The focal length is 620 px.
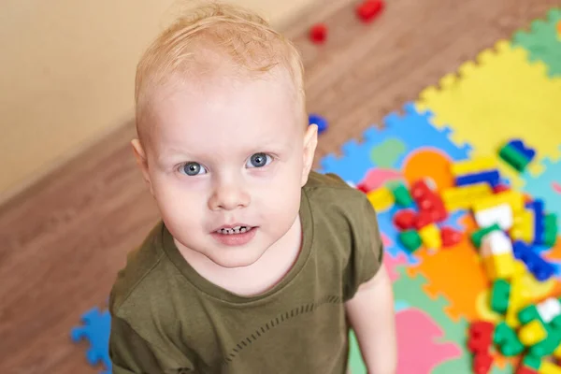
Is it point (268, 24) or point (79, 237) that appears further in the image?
point (79, 237)

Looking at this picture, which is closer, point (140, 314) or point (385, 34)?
point (140, 314)

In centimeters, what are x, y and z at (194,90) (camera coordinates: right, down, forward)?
(-7, -8, 50)

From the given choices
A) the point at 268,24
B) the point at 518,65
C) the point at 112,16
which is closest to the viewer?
the point at 268,24

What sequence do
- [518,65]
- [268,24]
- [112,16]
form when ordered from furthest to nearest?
[518,65] > [112,16] > [268,24]

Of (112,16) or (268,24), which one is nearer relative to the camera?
(268,24)

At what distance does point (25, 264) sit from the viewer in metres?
1.34

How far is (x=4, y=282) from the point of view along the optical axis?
1.32 meters

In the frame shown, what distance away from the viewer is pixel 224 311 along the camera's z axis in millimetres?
639

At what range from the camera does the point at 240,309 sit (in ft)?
2.10

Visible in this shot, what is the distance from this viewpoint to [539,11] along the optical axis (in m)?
1.60

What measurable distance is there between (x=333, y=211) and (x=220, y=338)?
0.18 m

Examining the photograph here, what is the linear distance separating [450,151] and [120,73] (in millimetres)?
757

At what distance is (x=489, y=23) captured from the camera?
5.26 feet

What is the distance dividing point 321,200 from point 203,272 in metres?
0.15

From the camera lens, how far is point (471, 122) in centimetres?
143

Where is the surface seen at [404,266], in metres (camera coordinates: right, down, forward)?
(0.25, 0.16, 1.24)

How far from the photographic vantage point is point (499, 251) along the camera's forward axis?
119 centimetres

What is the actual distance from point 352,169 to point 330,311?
0.69m

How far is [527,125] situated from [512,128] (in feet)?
0.11

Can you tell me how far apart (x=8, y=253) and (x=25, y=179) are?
0.18 m

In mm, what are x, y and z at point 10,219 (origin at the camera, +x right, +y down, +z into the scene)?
(-609, 73, 1404)

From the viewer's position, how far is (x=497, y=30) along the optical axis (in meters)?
1.59
